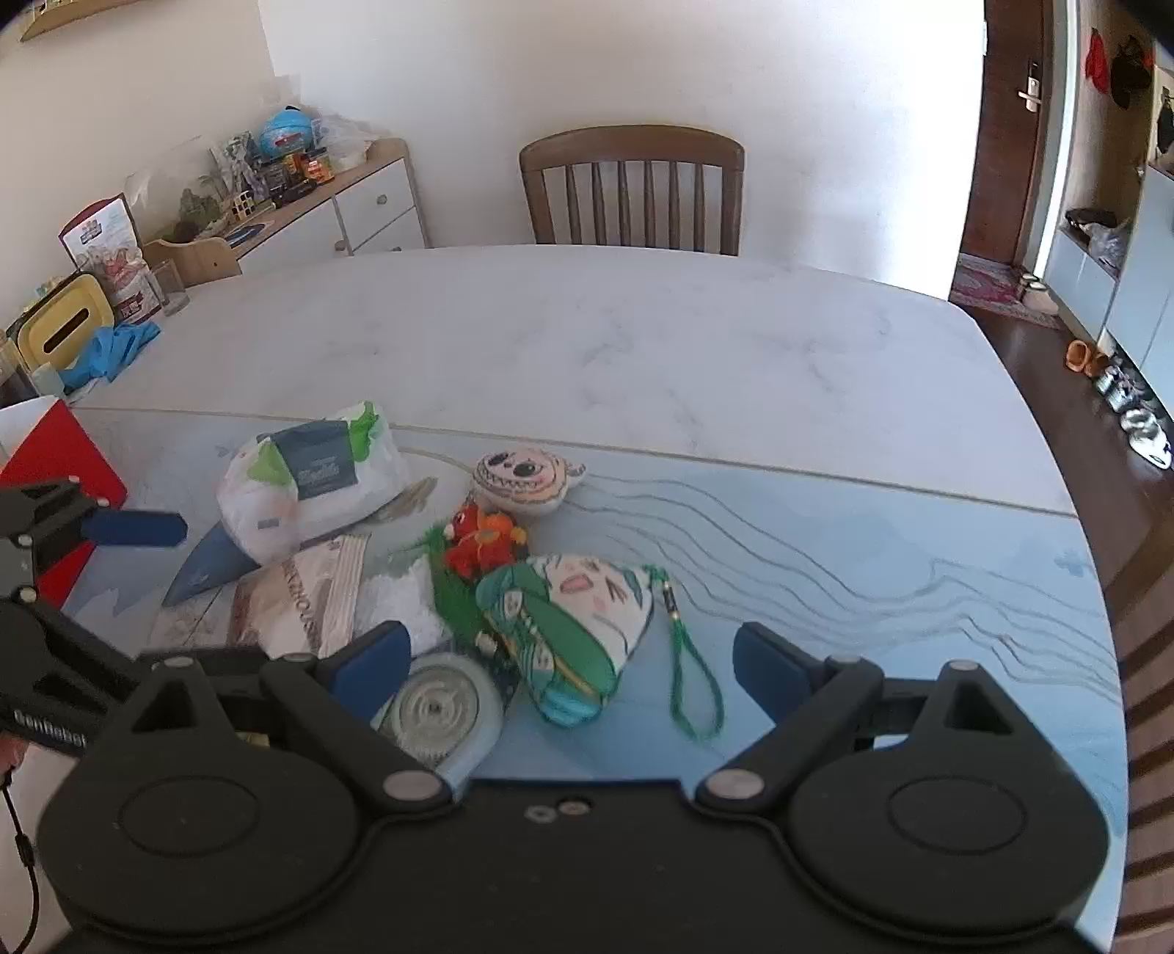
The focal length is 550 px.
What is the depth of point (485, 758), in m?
0.203
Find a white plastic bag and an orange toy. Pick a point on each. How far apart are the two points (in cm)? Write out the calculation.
White plastic bag: at (299, 485), depth ~ 27.2 cm
Orange toy: at (486, 538), depth ~ 26.0 cm
Gap in the image plane ~ 11.1 cm
Depth gap = 27.2 - 26.0 = 1.2 cm
Total distance = sqrt(gap in the image plane**2 + depth gap**2) = sqrt(11.1**2 + 1.2**2) = 11.2 cm
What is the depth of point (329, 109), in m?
1.003
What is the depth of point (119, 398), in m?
0.488
